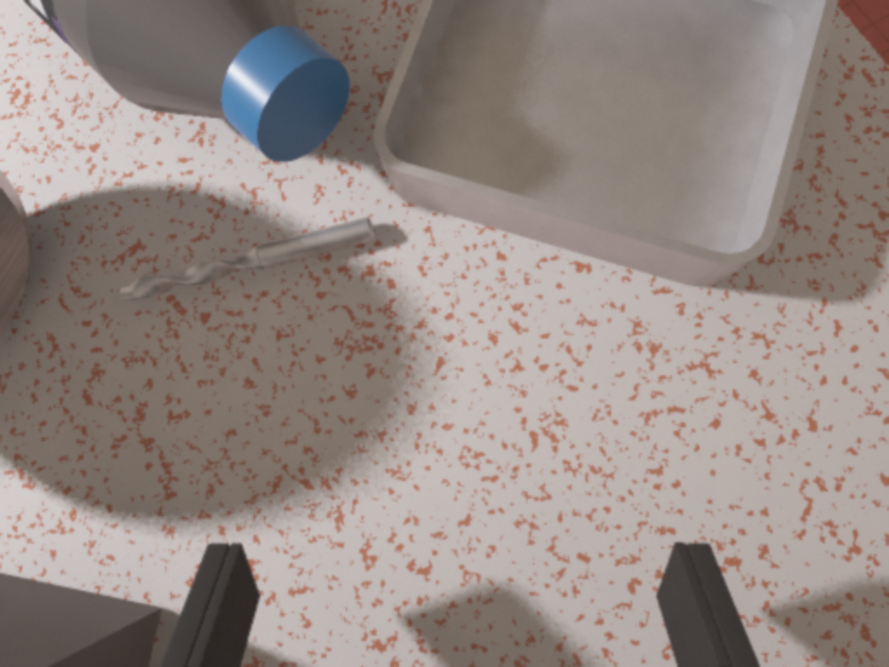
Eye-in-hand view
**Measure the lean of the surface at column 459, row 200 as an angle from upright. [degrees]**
0

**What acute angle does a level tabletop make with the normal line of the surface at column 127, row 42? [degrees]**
33

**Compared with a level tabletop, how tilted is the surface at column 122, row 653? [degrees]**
90

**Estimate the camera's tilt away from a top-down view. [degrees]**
11

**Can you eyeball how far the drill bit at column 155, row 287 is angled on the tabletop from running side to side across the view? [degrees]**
14

